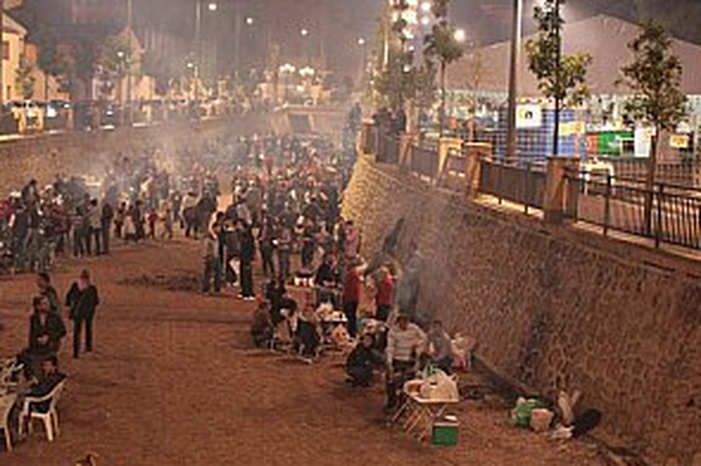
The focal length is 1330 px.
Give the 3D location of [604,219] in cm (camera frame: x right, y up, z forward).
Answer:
(348, 18, 1859)

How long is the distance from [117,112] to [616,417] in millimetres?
48636

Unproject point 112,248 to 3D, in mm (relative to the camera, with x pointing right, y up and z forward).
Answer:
(-6360, -413, 35235)

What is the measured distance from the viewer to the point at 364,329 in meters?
19.8

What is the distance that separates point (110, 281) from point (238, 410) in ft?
40.6

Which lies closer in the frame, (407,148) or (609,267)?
(609,267)

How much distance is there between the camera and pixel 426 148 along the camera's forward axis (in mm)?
32030

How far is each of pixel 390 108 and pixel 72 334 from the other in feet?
104

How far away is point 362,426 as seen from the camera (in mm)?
16799

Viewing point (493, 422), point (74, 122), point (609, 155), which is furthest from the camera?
point (74, 122)

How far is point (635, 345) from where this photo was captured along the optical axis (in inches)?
638

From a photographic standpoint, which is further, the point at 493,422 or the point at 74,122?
the point at 74,122

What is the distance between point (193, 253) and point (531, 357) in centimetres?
1672

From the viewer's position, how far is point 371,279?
91.6 feet

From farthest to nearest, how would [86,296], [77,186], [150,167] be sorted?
[150,167]
[77,186]
[86,296]

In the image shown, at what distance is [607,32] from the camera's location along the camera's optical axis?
33.1m

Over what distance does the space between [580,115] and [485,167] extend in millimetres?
9559

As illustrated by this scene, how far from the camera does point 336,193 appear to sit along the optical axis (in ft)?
142

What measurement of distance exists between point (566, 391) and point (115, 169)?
3036 centimetres

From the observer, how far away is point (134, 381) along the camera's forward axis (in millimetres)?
18960

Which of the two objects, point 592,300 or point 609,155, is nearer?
point 592,300

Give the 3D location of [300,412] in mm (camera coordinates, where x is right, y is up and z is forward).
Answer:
(-659, -2360, 17474)

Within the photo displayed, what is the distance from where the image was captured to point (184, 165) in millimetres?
60359
